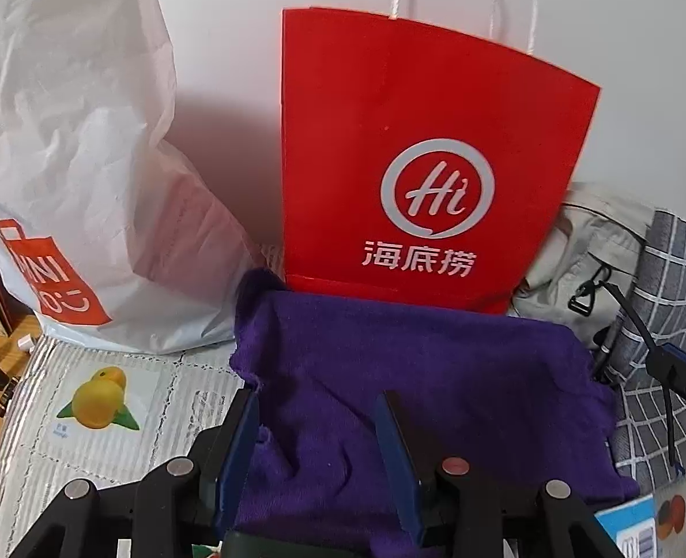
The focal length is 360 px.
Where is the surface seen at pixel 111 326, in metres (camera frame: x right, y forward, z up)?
(-0.175, 0.227, -0.033)

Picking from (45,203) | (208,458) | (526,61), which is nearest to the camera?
(208,458)

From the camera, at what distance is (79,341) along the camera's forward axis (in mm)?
275

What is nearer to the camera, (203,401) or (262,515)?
(262,515)

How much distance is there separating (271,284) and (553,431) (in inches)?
12.22

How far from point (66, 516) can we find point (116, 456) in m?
0.236

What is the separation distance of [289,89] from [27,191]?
0.555 ft

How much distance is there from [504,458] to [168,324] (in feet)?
1.007

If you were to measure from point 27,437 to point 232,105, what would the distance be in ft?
1.236

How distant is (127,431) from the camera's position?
236mm

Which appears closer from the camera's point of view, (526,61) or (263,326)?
(526,61)

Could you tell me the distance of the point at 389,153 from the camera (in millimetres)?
229

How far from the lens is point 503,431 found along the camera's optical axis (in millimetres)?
278

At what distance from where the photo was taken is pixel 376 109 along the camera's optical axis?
0.208 metres

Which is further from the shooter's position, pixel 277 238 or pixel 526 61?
pixel 277 238

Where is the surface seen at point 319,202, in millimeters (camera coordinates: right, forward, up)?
(-17, 260, 57)

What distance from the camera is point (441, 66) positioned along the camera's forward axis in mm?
186

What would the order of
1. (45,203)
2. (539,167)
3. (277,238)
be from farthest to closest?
(277,238)
(539,167)
(45,203)

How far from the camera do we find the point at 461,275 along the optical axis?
0.999 feet

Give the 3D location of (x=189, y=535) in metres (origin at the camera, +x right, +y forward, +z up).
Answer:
(-0.031, 0.054, -0.053)

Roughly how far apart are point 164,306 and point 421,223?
20.2 cm

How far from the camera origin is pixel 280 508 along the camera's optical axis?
0.643 ft

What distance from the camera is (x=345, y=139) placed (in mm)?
224
